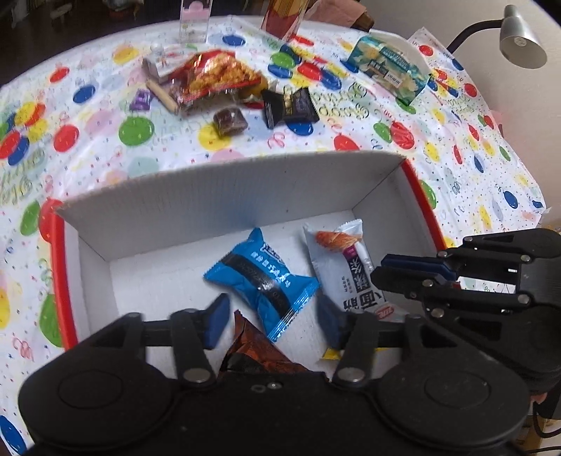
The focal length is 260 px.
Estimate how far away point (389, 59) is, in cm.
37.5
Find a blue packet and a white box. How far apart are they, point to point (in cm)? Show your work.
Blue packet: pixel (252, 268), depth ≈ 21.3 cm
White box: pixel (133, 246), depth ≈ 19.8 cm
Offset across the image ≈ 10.3 cm
Depth offset = 21.3 - 19.8 = 1.5 cm
Distance = √(offset across the image² + depth offset²) = √(10.3² + 1.5²) = 10.4 cm
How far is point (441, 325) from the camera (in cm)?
10.4
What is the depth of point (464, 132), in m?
0.474
